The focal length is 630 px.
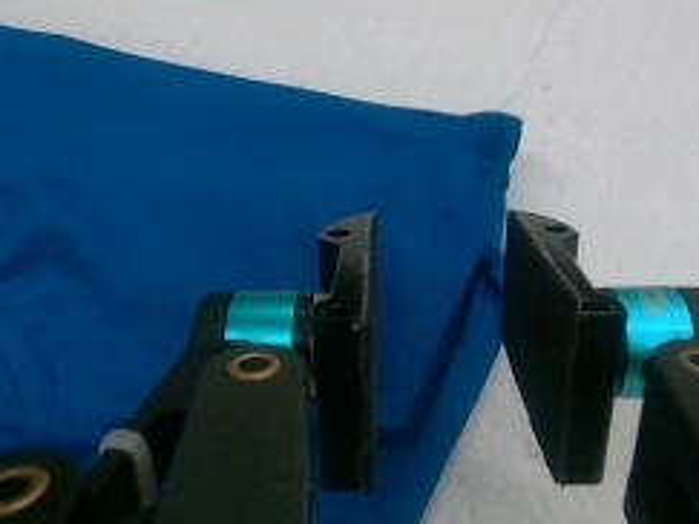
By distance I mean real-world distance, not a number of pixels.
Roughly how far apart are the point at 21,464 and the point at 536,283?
2.82 inches

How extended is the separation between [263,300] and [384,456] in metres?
0.069

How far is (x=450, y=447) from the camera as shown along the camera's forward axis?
14.2cm

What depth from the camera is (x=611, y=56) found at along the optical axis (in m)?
0.209

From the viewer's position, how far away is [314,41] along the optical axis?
244 millimetres

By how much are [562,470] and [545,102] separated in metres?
0.145

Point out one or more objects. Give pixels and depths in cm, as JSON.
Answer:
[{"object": "shirt", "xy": [58, 185], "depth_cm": 21.1}]

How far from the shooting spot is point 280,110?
0.702ft

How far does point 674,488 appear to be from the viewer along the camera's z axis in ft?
0.216

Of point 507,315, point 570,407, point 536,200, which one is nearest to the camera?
point 570,407

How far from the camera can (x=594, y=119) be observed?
19.4 centimetres

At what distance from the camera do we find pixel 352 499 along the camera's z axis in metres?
0.134

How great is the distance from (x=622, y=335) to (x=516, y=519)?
69mm

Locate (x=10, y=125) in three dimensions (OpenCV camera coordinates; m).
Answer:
(-0.125, -0.050, 0.237)

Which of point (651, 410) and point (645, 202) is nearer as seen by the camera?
point (651, 410)

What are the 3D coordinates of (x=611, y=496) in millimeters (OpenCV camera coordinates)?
(56, 50, 130)

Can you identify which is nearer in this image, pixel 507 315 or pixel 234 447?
pixel 234 447

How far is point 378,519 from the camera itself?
0.445 ft
